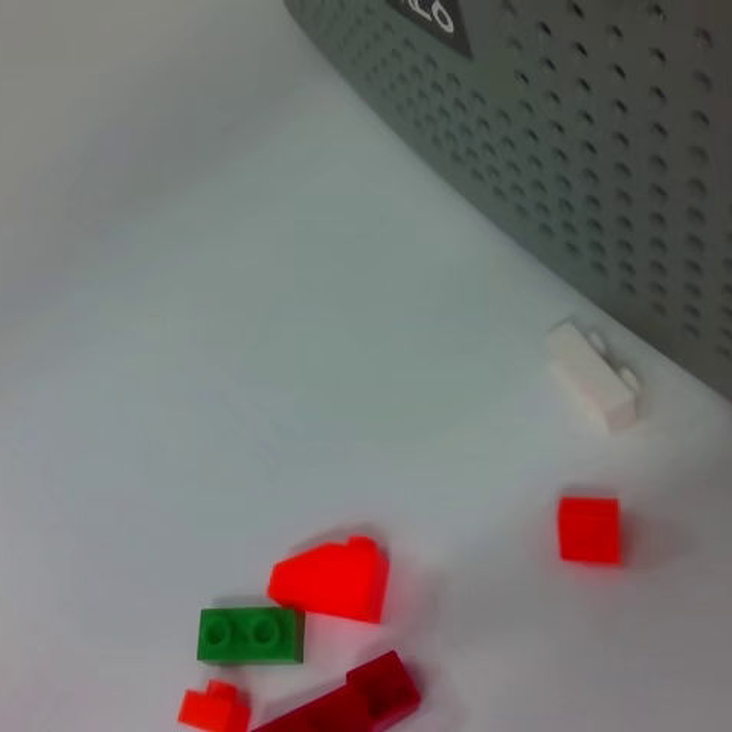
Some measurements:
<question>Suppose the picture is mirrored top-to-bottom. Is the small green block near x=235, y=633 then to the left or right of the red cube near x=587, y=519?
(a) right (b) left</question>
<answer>b</answer>
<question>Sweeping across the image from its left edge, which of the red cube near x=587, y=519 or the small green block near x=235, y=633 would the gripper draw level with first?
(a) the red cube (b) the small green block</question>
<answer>b</answer>
